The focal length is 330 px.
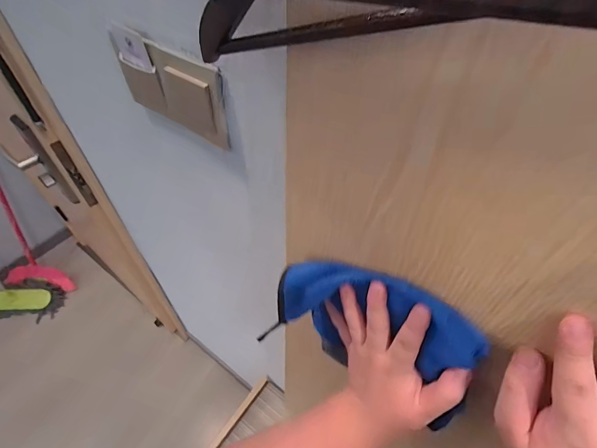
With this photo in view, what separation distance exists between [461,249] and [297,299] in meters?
0.17

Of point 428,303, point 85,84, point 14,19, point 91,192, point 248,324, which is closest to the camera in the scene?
point 428,303

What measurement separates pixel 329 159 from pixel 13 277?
2.13 metres

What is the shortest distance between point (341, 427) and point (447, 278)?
0.22 meters

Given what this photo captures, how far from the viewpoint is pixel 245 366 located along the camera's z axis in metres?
1.75

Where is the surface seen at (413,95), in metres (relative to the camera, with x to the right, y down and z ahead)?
(0.065, -0.072, 0.183)

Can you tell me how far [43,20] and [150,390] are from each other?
55.21 inches

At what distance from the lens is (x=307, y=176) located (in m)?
0.28

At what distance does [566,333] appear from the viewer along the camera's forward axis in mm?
201

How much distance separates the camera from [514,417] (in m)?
0.24

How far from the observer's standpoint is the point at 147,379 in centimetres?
145.4

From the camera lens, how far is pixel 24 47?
22.42 inches

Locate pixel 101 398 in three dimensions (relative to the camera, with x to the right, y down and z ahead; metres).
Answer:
(-0.823, 0.729, 1.365)

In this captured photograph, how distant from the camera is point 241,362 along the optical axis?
1742 mm

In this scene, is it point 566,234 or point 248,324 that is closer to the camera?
point 566,234

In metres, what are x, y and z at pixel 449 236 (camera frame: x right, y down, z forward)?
(0.105, 0.009, 0.226)

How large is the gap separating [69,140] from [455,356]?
833 millimetres

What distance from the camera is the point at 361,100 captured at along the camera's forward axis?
20.7cm

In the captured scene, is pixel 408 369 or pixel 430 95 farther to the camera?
pixel 408 369

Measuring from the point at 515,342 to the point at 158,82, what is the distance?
1.390ft

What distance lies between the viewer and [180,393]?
147.9cm

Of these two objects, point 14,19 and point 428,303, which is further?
point 14,19

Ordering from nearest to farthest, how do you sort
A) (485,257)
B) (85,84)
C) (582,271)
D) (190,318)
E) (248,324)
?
(582,271)
(485,257)
(85,84)
(190,318)
(248,324)
